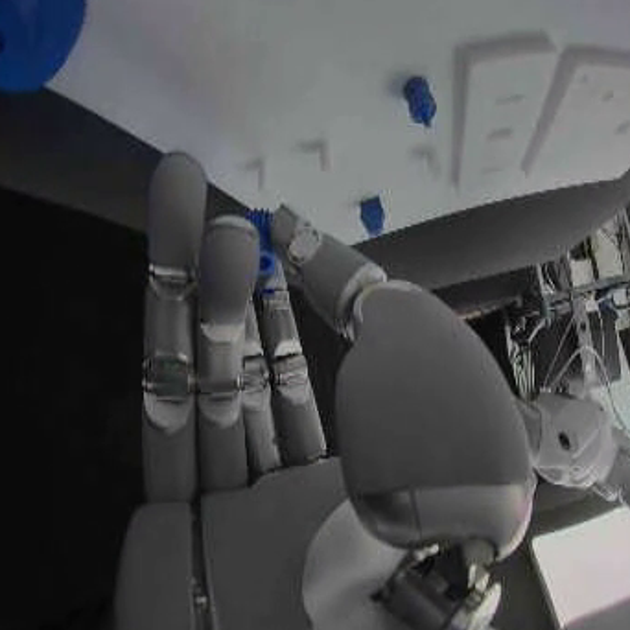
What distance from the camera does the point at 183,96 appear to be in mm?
91

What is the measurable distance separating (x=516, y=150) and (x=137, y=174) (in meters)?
0.266

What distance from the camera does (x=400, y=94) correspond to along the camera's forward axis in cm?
10.6

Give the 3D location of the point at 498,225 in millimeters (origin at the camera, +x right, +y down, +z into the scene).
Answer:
(246, -98, 271)

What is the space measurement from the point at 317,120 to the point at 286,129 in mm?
18

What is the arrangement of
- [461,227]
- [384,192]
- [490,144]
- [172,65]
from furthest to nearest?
[461,227], [384,192], [490,144], [172,65]

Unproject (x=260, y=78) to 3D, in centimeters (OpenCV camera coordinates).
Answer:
(-2.6, -8.6, 9.2)

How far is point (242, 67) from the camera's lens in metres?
0.085

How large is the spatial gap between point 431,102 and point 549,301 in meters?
1.245

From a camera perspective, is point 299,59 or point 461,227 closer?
point 299,59

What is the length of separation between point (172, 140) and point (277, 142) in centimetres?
6.1

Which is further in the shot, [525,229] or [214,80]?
[525,229]

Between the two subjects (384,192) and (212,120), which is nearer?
(212,120)

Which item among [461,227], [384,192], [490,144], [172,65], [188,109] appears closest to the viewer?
[172,65]

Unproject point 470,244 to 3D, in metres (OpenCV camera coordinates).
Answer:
(0.237, -0.088, 0.328)

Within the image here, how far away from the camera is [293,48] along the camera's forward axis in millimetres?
82

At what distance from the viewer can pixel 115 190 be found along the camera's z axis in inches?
5.47

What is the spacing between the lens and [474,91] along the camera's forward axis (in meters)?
0.091

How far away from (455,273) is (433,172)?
1.274 feet

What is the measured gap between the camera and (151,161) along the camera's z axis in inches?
5.04

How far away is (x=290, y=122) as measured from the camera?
11.9cm

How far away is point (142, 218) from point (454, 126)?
24.3 centimetres

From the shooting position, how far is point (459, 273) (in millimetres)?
494
